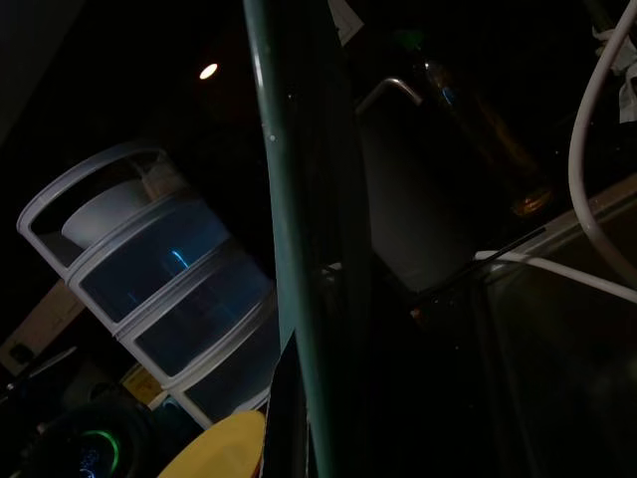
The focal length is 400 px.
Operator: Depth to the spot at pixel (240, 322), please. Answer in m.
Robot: 0.590 m
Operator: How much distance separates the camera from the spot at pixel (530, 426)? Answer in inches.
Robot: 12.1 in
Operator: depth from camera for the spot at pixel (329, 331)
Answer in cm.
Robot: 6.4 cm
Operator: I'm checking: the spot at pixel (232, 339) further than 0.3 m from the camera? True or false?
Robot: True
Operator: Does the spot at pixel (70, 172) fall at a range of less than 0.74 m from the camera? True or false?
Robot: True
